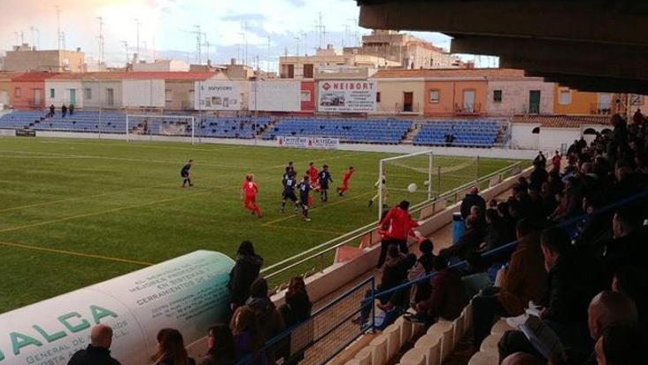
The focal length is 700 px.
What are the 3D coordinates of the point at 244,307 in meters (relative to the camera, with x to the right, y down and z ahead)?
(-0.83, 1.31, 7.32)

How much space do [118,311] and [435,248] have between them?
10584mm

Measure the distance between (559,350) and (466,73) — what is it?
6368cm

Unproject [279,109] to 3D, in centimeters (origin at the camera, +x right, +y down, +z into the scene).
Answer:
(-427, -698, 6687)

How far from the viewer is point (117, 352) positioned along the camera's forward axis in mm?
8811

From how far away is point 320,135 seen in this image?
6202 cm

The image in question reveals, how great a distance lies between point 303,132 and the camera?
62.9 meters

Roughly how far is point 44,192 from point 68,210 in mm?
4864

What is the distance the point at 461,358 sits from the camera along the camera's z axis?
25.9 feet

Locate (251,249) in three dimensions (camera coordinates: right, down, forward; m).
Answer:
(-1.08, 1.00, 10.47)

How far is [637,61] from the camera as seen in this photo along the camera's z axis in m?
15.8

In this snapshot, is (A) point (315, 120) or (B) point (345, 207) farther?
(A) point (315, 120)

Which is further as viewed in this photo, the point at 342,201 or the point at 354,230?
the point at 342,201

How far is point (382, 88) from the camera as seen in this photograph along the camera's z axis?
69.7 m

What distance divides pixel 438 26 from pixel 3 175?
94.9ft

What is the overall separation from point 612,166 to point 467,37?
4496mm

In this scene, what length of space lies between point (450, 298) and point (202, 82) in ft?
209

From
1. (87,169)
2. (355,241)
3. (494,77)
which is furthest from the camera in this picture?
(494,77)

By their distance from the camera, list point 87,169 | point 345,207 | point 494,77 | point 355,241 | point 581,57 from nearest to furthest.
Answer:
1. point 581,57
2. point 355,241
3. point 345,207
4. point 87,169
5. point 494,77

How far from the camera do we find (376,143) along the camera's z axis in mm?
57172

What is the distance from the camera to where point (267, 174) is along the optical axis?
1462 inches

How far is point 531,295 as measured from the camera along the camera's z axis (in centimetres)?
714
